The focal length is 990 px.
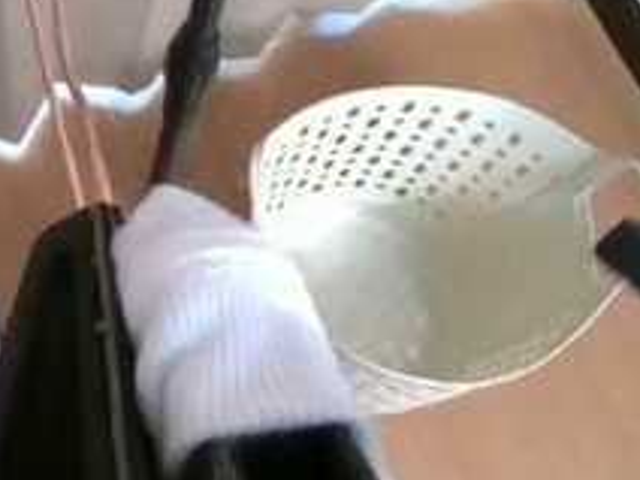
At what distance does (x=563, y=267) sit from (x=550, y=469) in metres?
0.33

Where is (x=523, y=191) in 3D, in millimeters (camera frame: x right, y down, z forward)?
(252, -61, 1406)

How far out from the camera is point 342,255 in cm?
151.8

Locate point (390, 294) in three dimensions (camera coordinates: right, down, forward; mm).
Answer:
(93, 80, 1513)

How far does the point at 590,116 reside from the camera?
1766 millimetres

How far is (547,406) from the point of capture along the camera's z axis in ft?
5.03

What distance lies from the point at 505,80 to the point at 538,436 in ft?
1.94

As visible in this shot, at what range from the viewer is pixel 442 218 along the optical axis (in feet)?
4.96

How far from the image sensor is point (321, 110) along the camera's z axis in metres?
1.25

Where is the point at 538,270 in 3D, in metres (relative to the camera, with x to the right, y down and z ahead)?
(0.266, 0.040, 1.376)

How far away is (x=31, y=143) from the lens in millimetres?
1477

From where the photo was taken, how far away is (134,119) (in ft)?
5.06

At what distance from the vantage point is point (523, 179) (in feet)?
4.58

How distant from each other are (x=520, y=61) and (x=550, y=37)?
7.6 centimetres

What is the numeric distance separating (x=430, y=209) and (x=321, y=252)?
16.4 centimetres

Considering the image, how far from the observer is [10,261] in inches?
54.57
